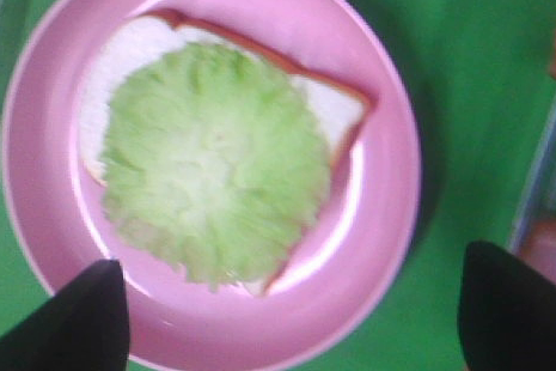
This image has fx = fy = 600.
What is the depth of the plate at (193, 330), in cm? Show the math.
Physical span ≈ 20.3 cm
Edge pixels: (41, 21), (383, 294)
Span in pixels = √((383 - 41)² + (294 - 21)²) = 438 px
Depth = focal length · physical span / span in pixels = 600 · 20.3 / 438 = 27.8 cm
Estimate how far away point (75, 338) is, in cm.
9.4
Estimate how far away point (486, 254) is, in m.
0.112
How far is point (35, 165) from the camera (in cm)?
31.0
